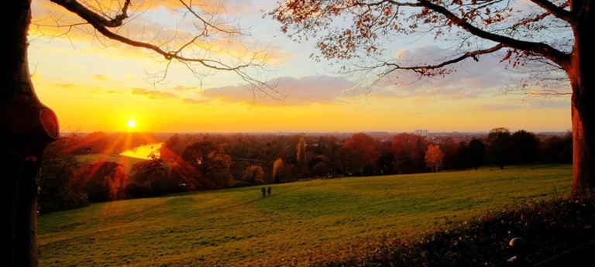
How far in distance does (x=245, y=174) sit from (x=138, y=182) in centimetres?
1827

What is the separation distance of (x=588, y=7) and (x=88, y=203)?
47.6 meters

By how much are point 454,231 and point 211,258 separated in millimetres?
10976

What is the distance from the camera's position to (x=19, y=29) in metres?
3.35

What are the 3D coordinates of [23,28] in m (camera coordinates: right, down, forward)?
(-2.75, -1.06, 3.41)

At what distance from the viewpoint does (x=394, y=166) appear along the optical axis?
78188 mm

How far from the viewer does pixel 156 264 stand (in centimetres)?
1503

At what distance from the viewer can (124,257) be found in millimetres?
17750

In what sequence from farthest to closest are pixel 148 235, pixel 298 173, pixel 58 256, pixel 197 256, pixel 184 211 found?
pixel 298 173 > pixel 184 211 > pixel 148 235 > pixel 58 256 > pixel 197 256

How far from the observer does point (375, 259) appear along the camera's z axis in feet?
20.9

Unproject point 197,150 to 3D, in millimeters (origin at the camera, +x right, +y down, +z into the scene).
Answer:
(-16108, 2736, 54438)

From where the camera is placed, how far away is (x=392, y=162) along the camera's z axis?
79.1 m

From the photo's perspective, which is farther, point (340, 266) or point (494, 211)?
point (494, 211)

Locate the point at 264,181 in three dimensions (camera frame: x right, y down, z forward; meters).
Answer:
(-6.47, 9.44, 66.62)

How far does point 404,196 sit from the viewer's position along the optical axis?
29562 mm

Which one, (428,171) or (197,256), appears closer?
(197,256)

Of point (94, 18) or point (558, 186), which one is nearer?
point (94, 18)

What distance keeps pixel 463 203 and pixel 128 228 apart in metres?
24.4

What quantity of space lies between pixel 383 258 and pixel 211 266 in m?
8.89

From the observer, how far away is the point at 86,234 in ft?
82.0

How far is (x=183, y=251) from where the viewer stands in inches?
699

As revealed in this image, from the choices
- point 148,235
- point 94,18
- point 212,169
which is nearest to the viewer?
point 94,18

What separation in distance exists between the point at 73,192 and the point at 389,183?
116 feet
